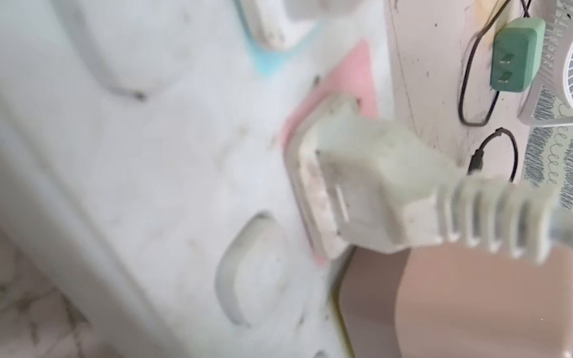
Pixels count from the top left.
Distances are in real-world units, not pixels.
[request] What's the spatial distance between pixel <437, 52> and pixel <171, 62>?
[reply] 0.194 m
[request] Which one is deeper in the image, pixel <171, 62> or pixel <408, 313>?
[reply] pixel <408, 313>
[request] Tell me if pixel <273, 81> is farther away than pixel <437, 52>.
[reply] no
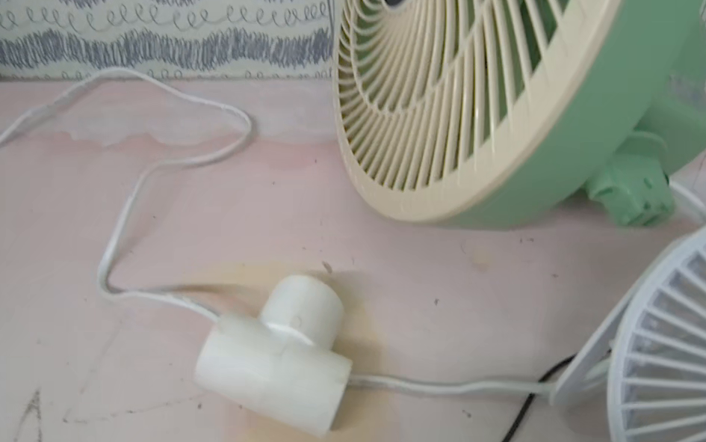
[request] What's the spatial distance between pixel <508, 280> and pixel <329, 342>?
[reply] 0.107 m
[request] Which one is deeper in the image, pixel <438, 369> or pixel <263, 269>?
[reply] pixel <263, 269>
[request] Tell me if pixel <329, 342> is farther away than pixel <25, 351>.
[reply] no
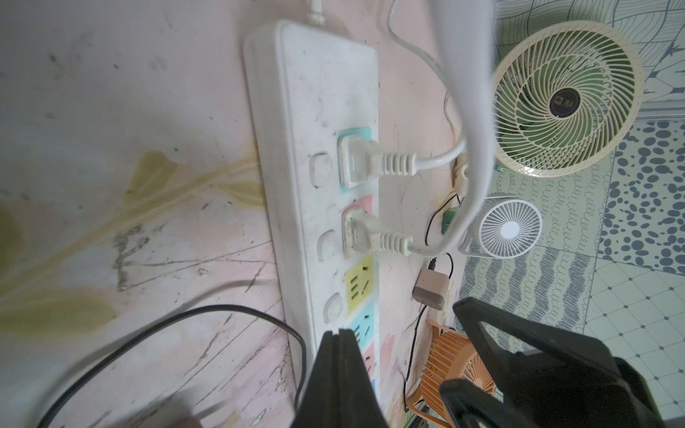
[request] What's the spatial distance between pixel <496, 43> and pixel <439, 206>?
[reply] 0.364 m
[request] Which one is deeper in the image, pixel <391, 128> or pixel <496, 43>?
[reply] pixel <496, 43>
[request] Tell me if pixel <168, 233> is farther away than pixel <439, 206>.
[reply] no
